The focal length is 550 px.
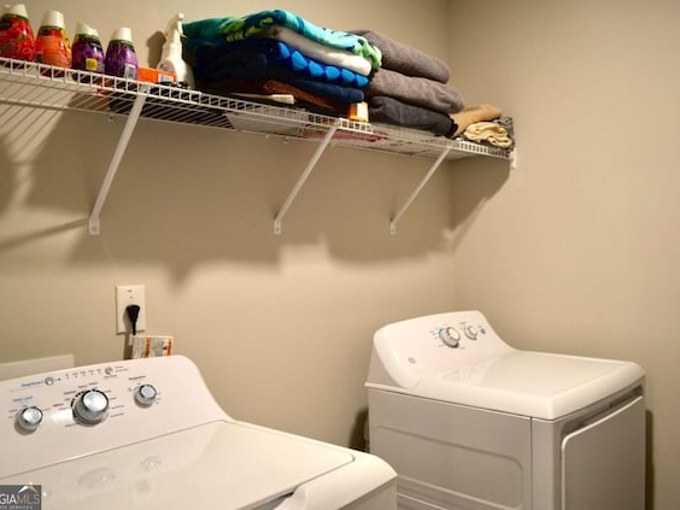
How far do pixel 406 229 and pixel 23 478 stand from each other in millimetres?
1531

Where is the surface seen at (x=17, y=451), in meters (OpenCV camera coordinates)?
(-0.60, 0.37, 1.05)

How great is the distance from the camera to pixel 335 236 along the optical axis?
1913 millimetres

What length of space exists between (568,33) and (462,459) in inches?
61.0

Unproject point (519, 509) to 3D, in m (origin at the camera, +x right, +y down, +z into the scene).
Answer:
(0.46, 0.65, 1.41)

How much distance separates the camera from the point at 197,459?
1.08 metres

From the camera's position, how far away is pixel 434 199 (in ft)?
7.62

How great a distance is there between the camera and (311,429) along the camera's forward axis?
1825 mm

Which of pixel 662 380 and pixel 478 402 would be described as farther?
pixel 662 380

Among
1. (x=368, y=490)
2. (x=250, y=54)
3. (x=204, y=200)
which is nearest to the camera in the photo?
(x=368, y=490)

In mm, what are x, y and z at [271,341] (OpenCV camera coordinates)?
(-210, 268, 1713)

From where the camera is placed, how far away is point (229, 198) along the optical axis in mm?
1630

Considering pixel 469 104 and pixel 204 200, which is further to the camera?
pixel 469 104

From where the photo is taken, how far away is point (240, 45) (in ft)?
4.40

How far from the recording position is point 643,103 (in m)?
1.85

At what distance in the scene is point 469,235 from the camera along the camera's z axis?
7.68 feet

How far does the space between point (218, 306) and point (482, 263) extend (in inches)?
46.4

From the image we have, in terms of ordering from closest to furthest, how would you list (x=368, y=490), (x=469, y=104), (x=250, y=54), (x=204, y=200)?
(x=368, y=490) < (x=250, y=54) < (x=204, y=200) < (x=469, y=104)

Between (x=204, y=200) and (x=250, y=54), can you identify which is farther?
(x=204, y=200)

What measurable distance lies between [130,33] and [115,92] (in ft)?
0.71

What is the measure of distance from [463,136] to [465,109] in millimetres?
185

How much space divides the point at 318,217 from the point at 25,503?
1242 millimetres

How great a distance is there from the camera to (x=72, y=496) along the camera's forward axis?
2.98 feet
